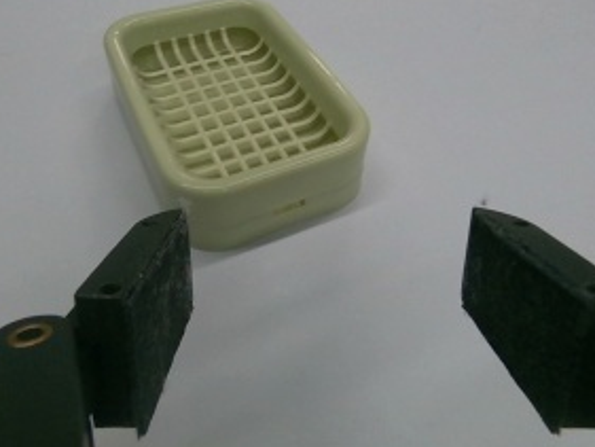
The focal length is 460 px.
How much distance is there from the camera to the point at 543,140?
23.1 centimetres

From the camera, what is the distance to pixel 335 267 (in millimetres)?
177

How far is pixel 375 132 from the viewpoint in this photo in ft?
0.74

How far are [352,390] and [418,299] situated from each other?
4.3 centimetres

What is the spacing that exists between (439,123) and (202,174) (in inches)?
4.93

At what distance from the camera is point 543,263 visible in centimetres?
7.9

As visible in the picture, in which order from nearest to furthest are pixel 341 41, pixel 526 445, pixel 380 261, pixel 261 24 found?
pixel 526 445 → pixel 380 261 → pixel 261 24 → pixel 341 41

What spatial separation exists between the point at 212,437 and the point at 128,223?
0.09 m

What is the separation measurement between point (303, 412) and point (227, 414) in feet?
0.08

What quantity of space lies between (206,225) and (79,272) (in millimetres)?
51

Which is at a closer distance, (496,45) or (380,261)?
(380,261)

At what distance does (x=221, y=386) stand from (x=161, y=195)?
0.07 m

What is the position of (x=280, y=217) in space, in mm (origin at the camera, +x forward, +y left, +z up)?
(176, 7, 2)

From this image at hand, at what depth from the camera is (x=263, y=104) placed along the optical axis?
8.16 inches

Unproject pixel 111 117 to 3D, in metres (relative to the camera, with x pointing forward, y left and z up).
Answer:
(0.218, 0.090, 0.051)

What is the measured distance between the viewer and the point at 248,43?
0.782 feet

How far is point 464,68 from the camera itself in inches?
10.37

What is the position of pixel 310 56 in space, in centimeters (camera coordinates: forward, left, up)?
(20.5, -0.5, 7.5)

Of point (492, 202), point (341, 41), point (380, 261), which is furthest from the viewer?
point (341, 41)

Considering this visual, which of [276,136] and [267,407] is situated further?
[276,136]

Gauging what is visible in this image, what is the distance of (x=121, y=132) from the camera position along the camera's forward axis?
212 millimetres

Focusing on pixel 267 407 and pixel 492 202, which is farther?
pixel 492 202

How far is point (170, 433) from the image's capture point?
0.451 feet
